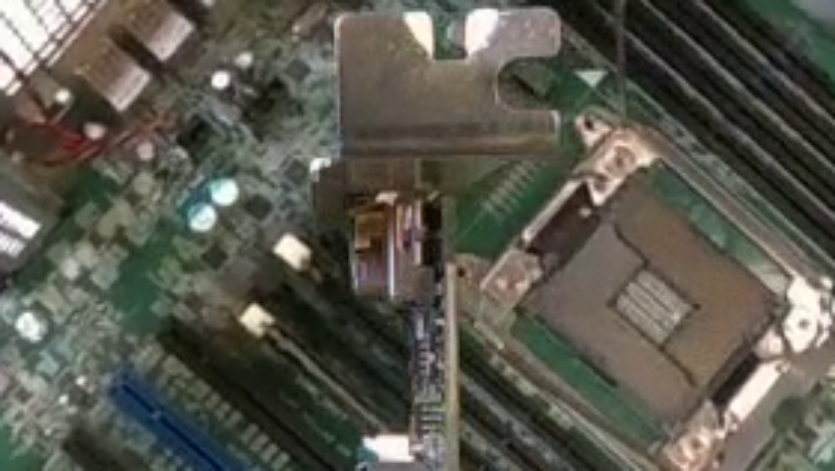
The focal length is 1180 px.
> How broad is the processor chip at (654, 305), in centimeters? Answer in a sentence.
A grasp on the processor chip at (654, 305) requires a jaw opening of about 5.5 cm.
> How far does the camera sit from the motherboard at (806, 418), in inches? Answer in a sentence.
In camera coordinates, the motherboard at (806, 418) has a depth of 13.1 in.
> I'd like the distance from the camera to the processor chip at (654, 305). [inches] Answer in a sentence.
In camera coordinates, the processor chip at (654, 305) has a depth of 13.0 in.
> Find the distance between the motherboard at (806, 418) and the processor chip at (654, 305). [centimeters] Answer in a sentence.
As the crow flies, the motherboard at (806, 418) to the processor chip at (654, 305) is 5.4 cm.
